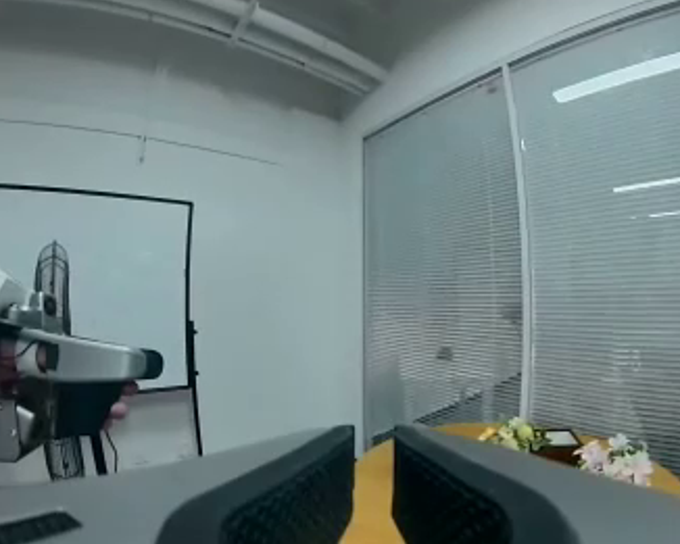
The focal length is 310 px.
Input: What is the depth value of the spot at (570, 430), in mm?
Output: Close to 798 mm.
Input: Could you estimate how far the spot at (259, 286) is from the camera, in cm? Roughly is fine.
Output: I'd estimate 192 cm.
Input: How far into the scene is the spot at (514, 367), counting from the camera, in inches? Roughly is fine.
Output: 48 in, roughly.
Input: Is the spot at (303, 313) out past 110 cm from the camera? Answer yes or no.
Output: yes
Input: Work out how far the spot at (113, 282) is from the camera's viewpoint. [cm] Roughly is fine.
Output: Depth: 129 cm.
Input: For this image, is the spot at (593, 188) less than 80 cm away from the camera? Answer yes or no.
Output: no
